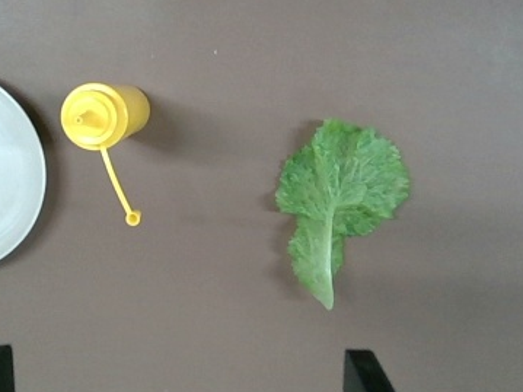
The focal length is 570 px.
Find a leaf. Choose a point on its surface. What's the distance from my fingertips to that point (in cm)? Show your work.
Where the fingertips would meet: at (183, 362), depth: about 16.4 cm
Leaf: at (344, 182), depth: about 52.7 cm
Ahead = object depth - fingertip depth = 52.7 - 16.4 = 36.3 cm
Right of the fingertips: about 12.6 cm
Down from the fingertips: about -3.5 cm
Total distance = sqrt(ahead^2 + right^2 + down^2) = sqrt(36.3^2 + 12.6^2 + (-3.5)^2) = 38.6 cm
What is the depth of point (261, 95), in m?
0.54
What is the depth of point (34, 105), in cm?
53.9
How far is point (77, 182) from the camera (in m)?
0.55
